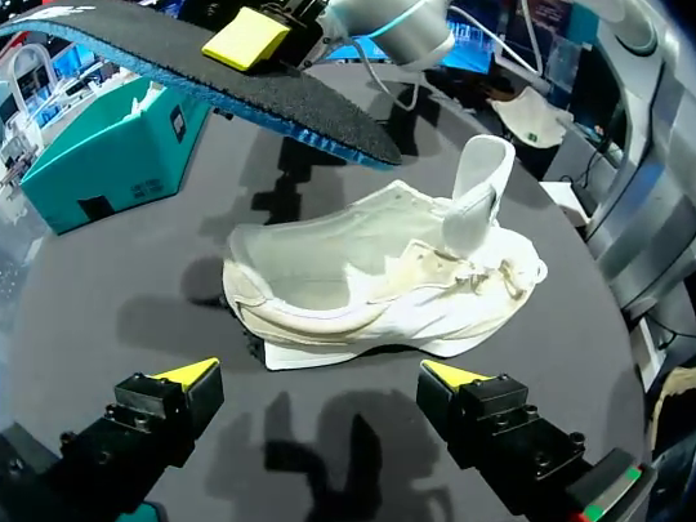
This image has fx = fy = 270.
Q: From where the camera sits, does point (183, 349) lie nearer than point (193, 148)? Return a boolean.
A: True
Q: What distance separates point (313, 340) from the camera? Report lengths in centimetres. Leave out the unit.
A: 17.2
Q: what depth is point (389, 123) at
Report lengths in centimetres. Leave out the unit.
A: 46.8
Q: I want to know how far point (522, 360) is from the camera. Report lengths in centimetres. Leave out the unit.
A: 22.0
Q: What depth would a depth sensor at the camera report for point (261, 41)? Report lengths in centimetres. Leave out the unit.
A: 8.1
